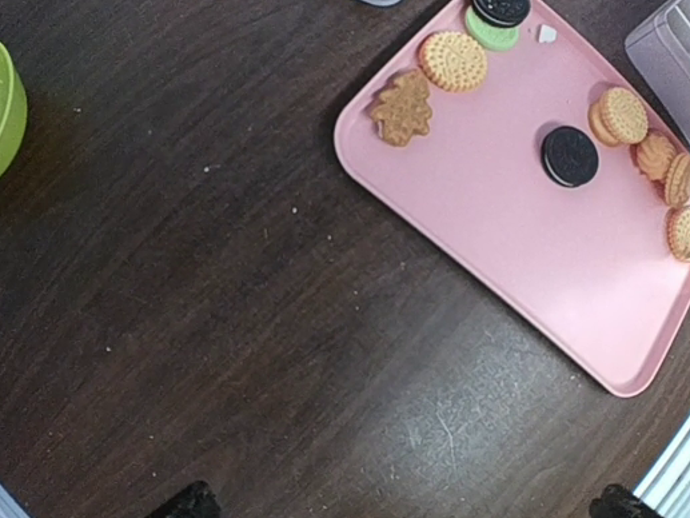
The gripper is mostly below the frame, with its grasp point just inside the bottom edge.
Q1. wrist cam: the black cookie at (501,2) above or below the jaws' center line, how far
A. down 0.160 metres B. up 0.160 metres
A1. B

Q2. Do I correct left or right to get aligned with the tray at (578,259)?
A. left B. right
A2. B

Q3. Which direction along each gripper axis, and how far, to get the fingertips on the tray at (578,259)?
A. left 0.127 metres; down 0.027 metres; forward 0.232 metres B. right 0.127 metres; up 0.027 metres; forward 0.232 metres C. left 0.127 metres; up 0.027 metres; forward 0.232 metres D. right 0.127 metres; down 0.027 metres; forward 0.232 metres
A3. D

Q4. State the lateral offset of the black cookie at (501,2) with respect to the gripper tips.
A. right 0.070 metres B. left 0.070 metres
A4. A

